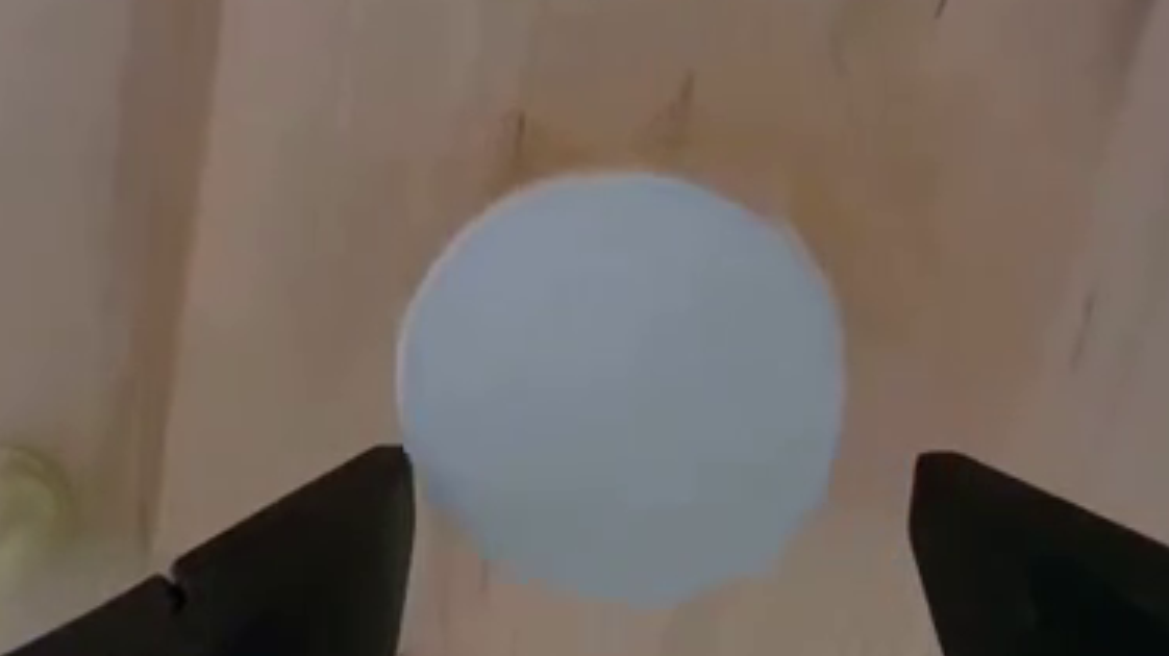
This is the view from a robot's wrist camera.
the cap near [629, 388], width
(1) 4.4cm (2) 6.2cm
1
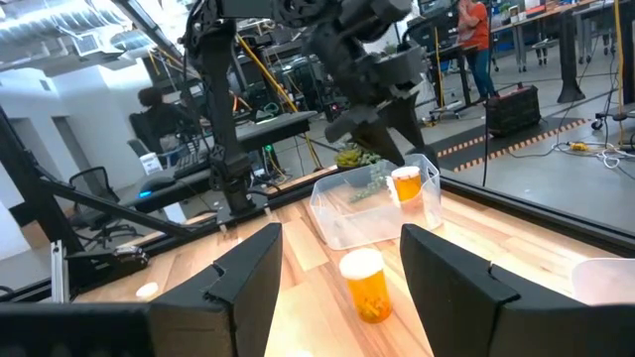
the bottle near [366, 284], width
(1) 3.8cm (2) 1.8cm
1
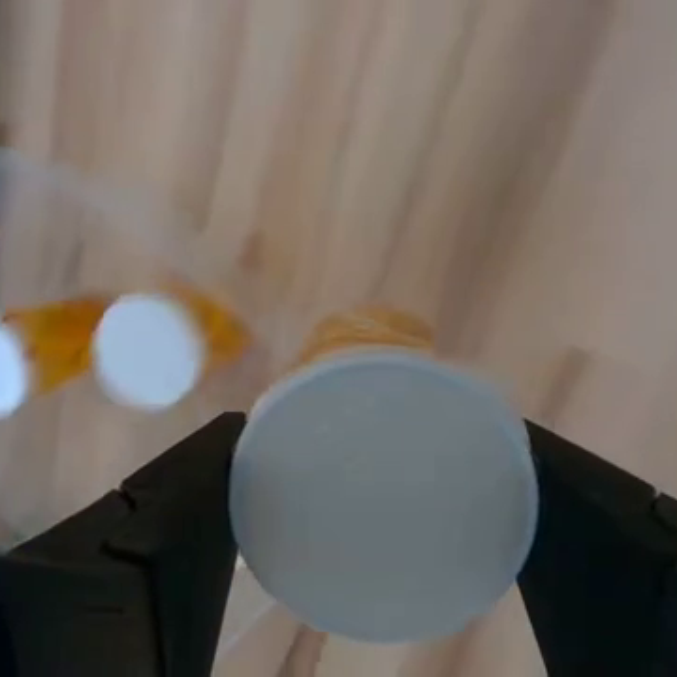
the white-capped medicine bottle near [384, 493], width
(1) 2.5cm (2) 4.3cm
2
